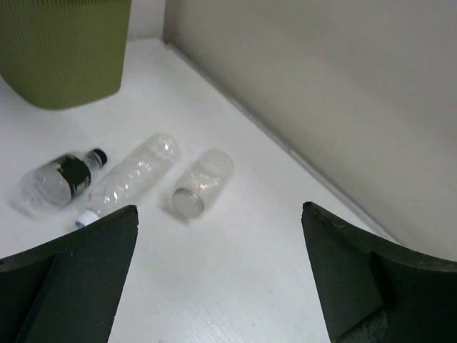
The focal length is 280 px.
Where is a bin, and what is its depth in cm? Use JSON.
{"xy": [65, 50], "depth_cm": 45.8}
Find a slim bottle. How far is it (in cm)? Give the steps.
Pixel: (132, 175)
Edges: (113, 169), (140, 198)
Apparent span = √((140 - 113)² + (198 - 169)²) = 40 px
Physical span ≈ 6.3 cm
Distance = focal length × physical span / apparent span = 280 × 6.3 / 40 = 44.1 cm
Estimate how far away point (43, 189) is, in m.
0.381
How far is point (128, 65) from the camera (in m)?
0.699
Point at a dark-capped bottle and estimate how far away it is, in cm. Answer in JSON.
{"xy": [58, 181], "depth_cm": 38.1}
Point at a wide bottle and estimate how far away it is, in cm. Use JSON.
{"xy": [203, 182], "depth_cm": 45.7}
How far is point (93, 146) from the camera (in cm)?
50.6
